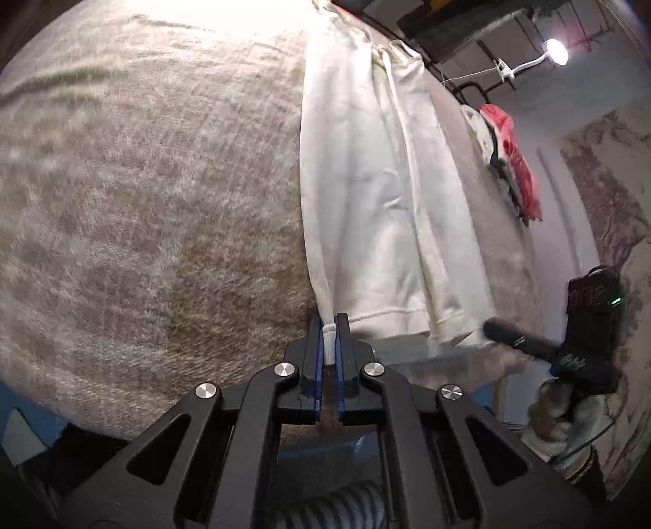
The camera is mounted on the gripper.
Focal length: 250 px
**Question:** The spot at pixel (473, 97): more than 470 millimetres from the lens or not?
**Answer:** Yes.

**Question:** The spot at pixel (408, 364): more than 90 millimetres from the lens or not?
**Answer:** Yes.

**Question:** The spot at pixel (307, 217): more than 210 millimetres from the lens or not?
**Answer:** No.

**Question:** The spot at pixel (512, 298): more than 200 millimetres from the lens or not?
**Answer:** Yes.

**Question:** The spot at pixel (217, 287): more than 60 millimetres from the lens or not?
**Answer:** Yes.

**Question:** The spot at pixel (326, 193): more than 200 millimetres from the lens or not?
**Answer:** No.

